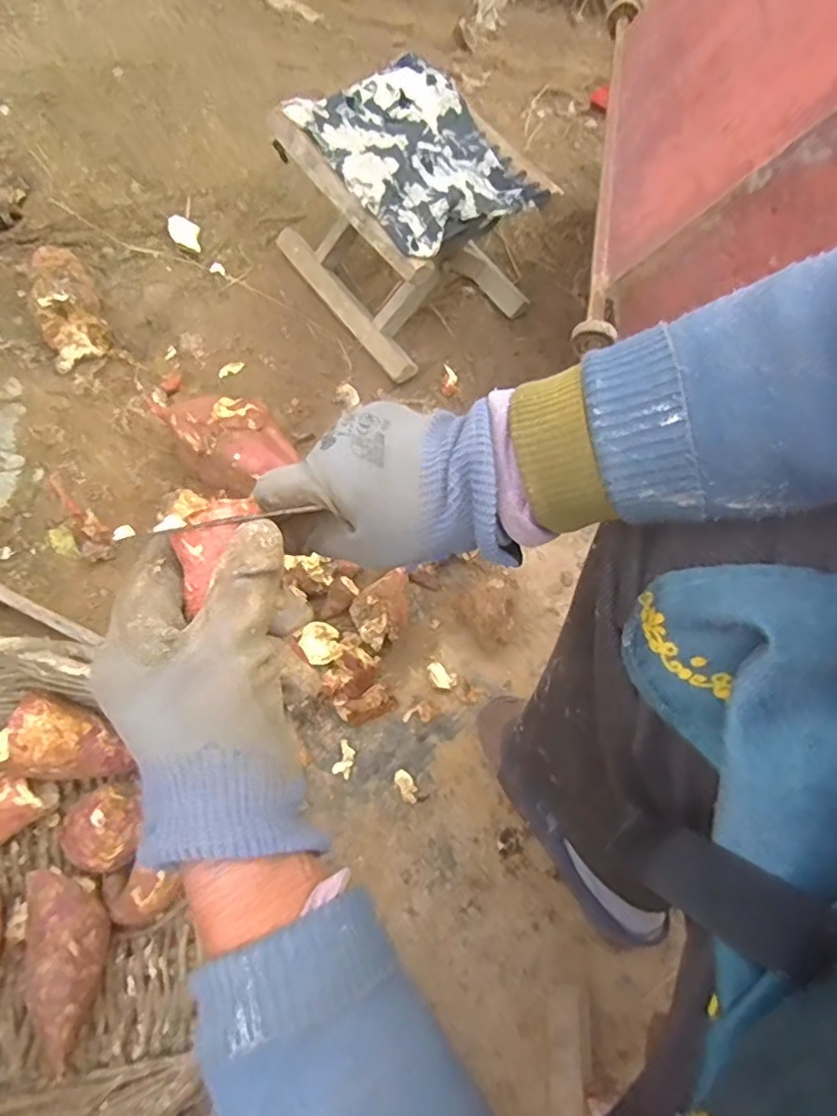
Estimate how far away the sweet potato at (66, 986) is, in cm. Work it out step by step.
Edges: (60, 872), (55, 1078)
Real size ~ 15.9 cm
Size in the image = sqrt((60 - 55)**2 + (1078 - 872)**2) = 206 px
Focal length ~ 630 px
Distance = focal length * real size / size in the image = 630 * 15.9 / 206 = 48.6 cm
